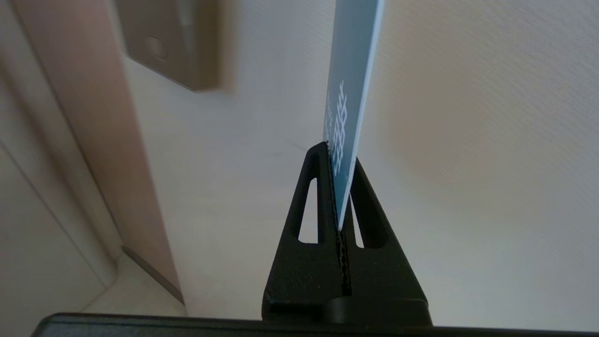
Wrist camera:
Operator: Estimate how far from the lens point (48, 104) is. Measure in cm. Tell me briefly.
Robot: The distance between the lens and point (48, 104) is 51.3 cm.
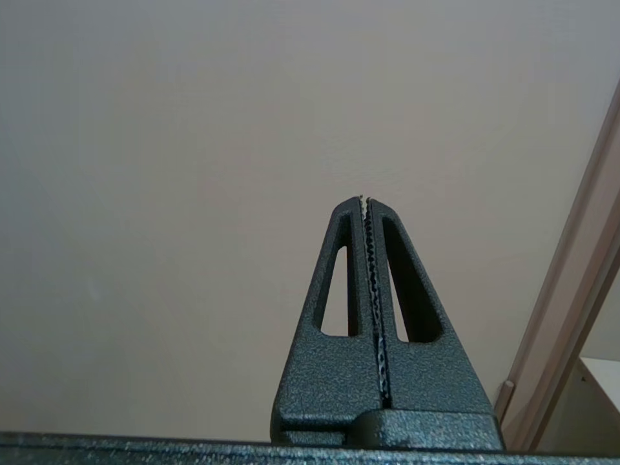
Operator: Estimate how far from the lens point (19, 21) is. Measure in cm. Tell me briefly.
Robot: The distance between the lens and point (19, 21) is 48.1 cm.
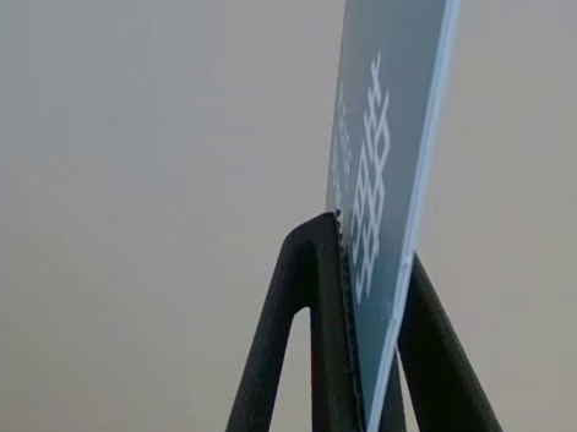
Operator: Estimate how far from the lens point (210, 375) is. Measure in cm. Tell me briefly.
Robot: The distance between the lens and point (210, 375) is 55.5 cm.
